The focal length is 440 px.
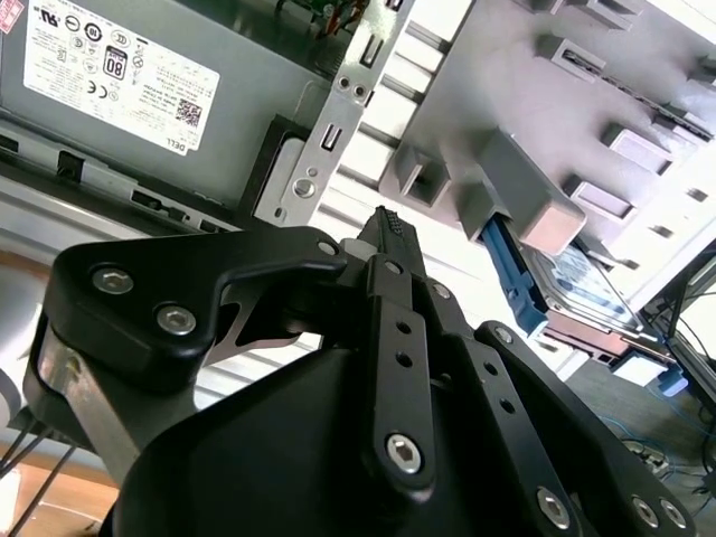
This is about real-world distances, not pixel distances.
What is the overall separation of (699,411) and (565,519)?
2.180 meters

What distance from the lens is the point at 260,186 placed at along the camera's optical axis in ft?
0.666

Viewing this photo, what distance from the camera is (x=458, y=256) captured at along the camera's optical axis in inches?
16.46

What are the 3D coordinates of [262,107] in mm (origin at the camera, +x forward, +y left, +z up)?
(195, 42, 70)

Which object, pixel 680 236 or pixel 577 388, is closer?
pixel 680 236

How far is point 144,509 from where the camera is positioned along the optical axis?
5.0 cm

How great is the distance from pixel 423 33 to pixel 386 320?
29.2 centimetres

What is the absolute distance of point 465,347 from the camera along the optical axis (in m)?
0.098

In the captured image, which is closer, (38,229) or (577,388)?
(38,229)

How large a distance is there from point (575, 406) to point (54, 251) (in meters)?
0.475

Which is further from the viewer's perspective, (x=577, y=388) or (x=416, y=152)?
(x=577, y=388)

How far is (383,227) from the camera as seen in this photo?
5.89 inches

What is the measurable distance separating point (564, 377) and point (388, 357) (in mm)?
487

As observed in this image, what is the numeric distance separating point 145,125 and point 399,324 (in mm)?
167

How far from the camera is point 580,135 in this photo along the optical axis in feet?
1.140

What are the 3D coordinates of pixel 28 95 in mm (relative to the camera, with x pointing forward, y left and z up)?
(194, 145, 75)

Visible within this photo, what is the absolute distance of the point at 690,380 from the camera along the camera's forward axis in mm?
1064

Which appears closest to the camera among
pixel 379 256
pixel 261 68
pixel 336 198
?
pixel 379 256

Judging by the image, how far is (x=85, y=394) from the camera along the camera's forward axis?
74mm

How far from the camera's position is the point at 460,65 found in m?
0.324

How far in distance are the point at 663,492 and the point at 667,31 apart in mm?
345

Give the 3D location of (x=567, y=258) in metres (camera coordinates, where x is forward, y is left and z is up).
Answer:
(0.334, -0.160, 0.005)

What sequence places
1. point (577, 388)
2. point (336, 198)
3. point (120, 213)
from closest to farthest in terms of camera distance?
point (120, 213) < point (336, 198) < point (577, 388)
